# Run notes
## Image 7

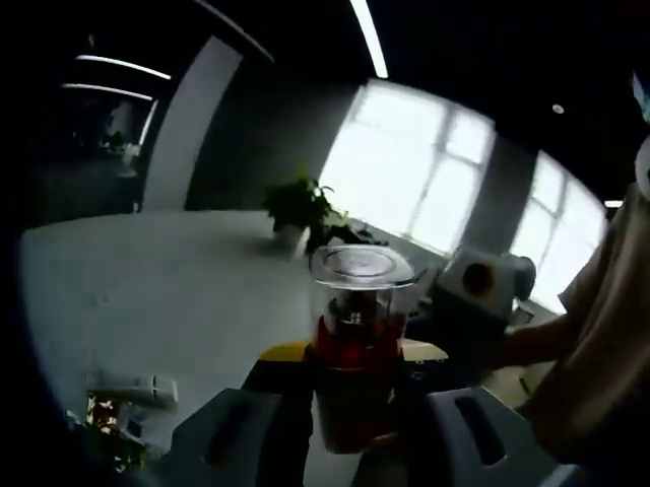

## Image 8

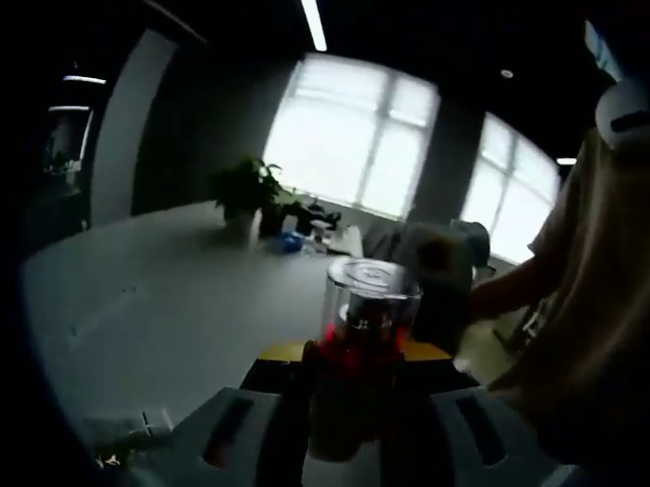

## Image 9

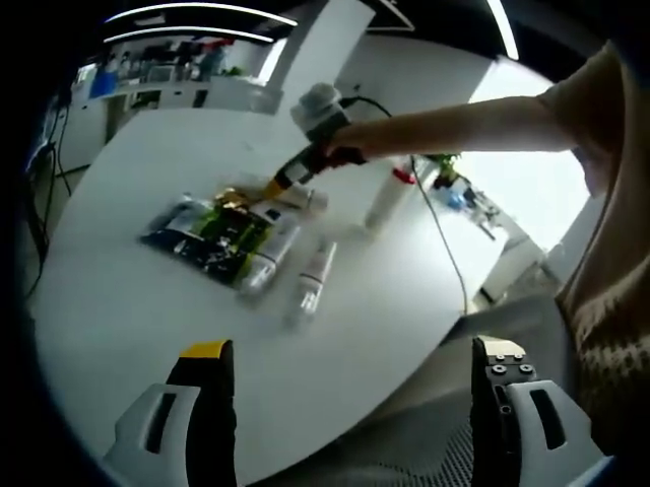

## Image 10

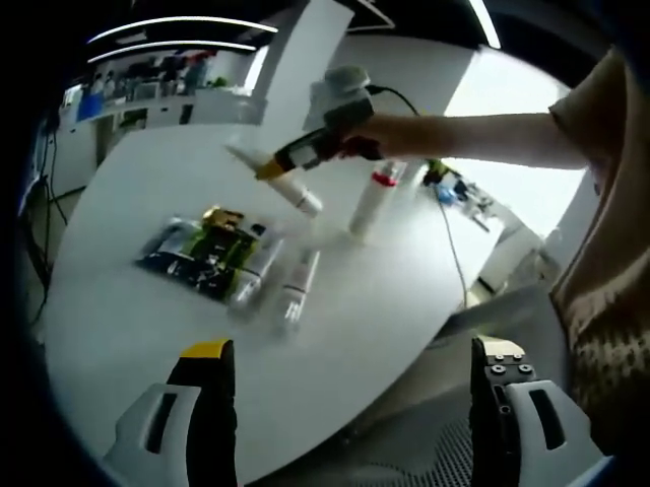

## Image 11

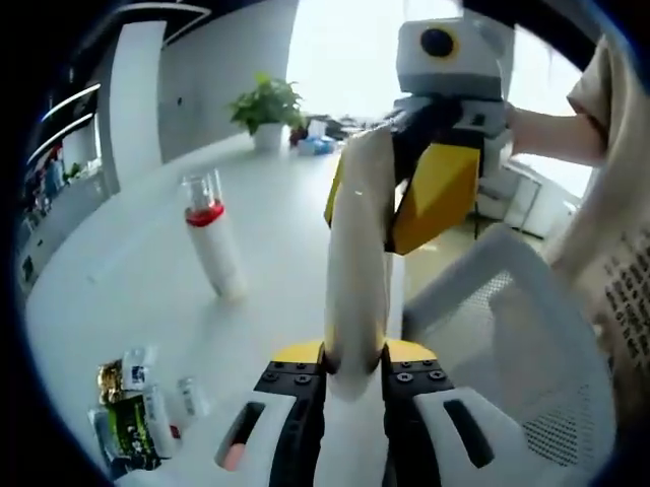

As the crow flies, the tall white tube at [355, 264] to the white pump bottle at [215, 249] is eighteen centimetres.
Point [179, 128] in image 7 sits one hundred fifty-nine centimetres from the camera.
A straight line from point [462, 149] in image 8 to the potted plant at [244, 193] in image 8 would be two hundred twenty-five centimetres long.
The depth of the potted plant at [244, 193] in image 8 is eighty-one centimetres.
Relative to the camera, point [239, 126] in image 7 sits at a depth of two hundred thirty-five centimetres.
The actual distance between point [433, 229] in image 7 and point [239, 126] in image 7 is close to two hundred eighty-three centimetres.
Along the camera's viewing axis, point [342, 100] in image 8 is one hundred eighty-eight centimetres out.
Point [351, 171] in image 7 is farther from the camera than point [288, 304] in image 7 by one hundred sixty-six centimetres.
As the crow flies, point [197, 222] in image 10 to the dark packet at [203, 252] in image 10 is seven centimetres.
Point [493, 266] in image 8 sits two hundred thirty-two centimetres from the camera.
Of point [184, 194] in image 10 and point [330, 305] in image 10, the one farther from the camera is point [184, 194] in image 10.
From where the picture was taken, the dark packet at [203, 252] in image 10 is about twenty-four centimetres away.
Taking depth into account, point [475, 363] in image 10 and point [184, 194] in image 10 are forty-seven centimetres apart.
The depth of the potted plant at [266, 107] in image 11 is seventy-one centimetres.
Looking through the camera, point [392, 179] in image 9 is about thirty-three centimetres away.
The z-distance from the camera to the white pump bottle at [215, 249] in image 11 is nineteen centimetres.
